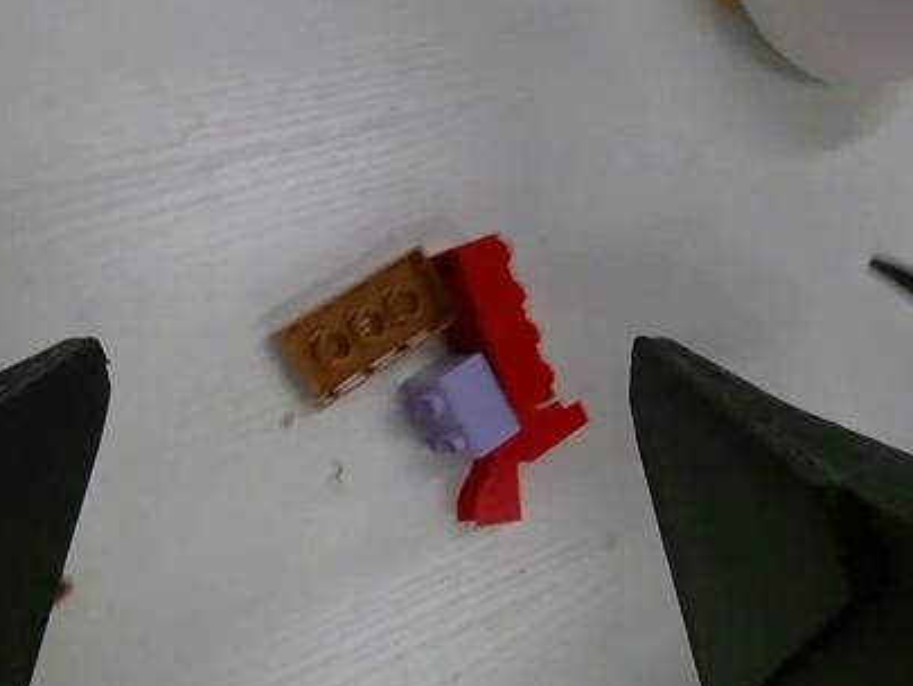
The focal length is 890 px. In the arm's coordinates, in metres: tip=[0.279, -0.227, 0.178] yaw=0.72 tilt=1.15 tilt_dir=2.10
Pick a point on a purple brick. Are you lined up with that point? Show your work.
Purple brick: at (458, 405)
Where the gripper would land if it went straight down: (190, 408)
Offset right in the image ≈ 0.086 m
Offset up in the image ≈ 0.001 m
Image right, in the arm's axes = (cos(yaw), sin(yaw)) = (cos(0.72), sin(0.72)) = (0.752, 0.659)
Image up, in the arm's axes = (-sin(yaw), cos(yaw)) = (-0.659, 0.752)
Move = offset right * image right + offset up * image up = 0.086 * (0.752, 0.659) + 0.001 * (-0.659, 0.752) = (0.064, 0.057) m
Goal = tip + move = (0.279, -0.227) + (0.064, 0.057) = (0.343, -0.170) m
Distance to move = sqrt(0.064^2 + 0.057^2) = 0.086 m
Lined up (within 0.02 m)? 0.086 >= 0.02, so no
